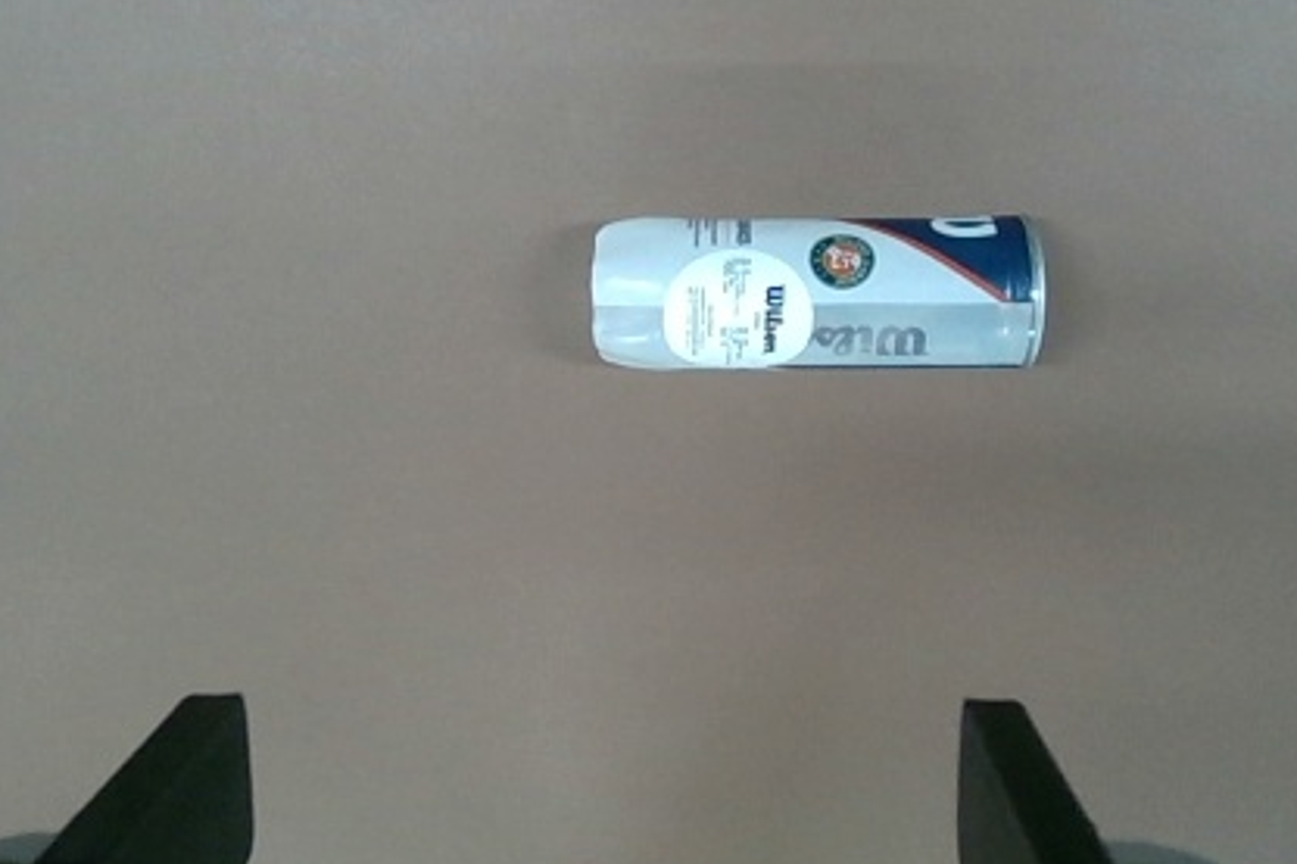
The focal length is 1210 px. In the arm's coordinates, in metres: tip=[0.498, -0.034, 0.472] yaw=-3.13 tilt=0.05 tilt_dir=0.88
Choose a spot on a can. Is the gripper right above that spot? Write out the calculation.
Can: pixel (693, 291)
Spot straight below the gripper: (688, 332)
Offset right in the image ≈ 0.003 m
Offset up in the image ≈ 0.019 m
Image right, in the arm's axes = (cos(yaw), sin(yaw)) = (cos(-3.13), sin(-3.13)) = (-1.000, -0.012)
Image up, in the arm's axes = (-sin(yaw), cos(yaw)) = (0.012, -1.000)
Move = offset right * image right + offset up * image up = 0.003 * (-1.000, -0.012) + 0.019 * (0.012, -1.000) = (-0.003, -0.019) m
New position = tip + move = (0.498, -0.034) + (-0.003, -0.019) = (0.495, -0.053) m
Length of the move = sqrt((-0.003)^2 + (-0.019)^2) = 0.019 m
Lined up (within 0.02 m)? 0.019 < 0.02, so yes
